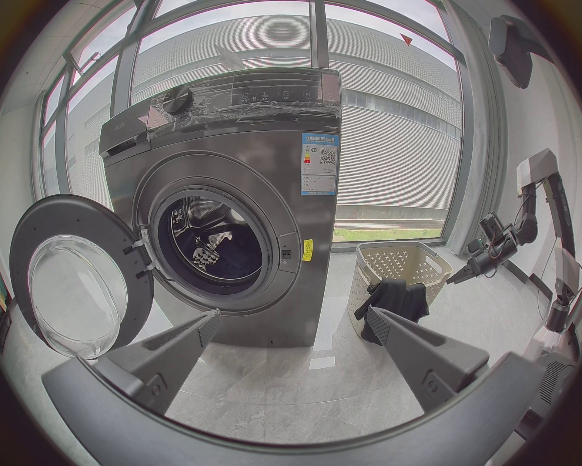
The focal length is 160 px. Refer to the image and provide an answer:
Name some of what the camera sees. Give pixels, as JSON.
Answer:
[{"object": "drum", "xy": [212, 243]}]

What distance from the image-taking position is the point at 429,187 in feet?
3.554

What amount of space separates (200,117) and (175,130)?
0.060 meters

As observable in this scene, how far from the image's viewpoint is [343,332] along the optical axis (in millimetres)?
606

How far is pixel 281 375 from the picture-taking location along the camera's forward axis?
1.458 feet

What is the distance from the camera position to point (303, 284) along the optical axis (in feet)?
1.254

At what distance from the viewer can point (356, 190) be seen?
1087 millimetres

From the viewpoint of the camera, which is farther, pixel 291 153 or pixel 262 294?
pixel 262 294

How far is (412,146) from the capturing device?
3.089 ft

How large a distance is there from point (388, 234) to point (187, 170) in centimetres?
146.9

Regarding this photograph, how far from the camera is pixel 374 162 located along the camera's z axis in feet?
3.278

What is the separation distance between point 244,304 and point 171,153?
0.422m

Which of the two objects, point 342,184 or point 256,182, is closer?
point 256,182

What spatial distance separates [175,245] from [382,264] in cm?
83.7

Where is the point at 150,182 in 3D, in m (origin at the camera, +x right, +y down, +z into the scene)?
(-0.314, -0.113, 0.268)

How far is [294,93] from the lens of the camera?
0.668 feet

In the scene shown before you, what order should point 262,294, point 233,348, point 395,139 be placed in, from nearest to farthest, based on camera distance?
point 262,294
point 233,348
point 395,139

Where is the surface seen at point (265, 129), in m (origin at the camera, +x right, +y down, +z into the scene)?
(-0.041, -0.174, 0.233)
